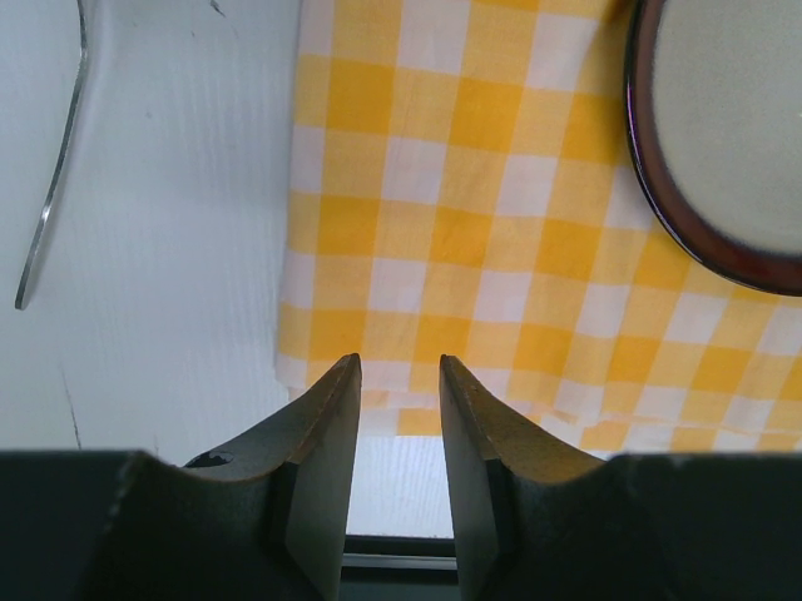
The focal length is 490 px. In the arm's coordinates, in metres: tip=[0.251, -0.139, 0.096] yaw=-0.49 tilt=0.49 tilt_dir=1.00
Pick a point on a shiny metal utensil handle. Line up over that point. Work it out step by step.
Shiny metal utensil handle: pixel (40, 232)
Spot straight below the gripper: (392, 278)
Gap right in the picture: about -0.155 m
Gap up in the picture: about 0.021 m
Picture right, in the arm's axes = (cos(yaw), sin(yaw)) = (cos(-0.49), sin(-0.49)) = (0.882, -0.471)
Picture up, in the arm's axes = (-sin(yaw), cos(yaw)) = (0.471, 0.882)
Move = gap right * picture right + gap up * picture up = -0.155 * (0.882, -0.471) + 0.021 * (0.471, 0.882) = (-0.127, 0.092) m
Target = tip + move = (0.251, -0.139) + (-0.127, 0.092) = (0.124, -0.047) m
Distance to move = sqrt((-0.127)^2 + 0.092^2) = 0.157 m
Lined up before the move (within 0.02 m)? 0.157 >= 0.02, so no
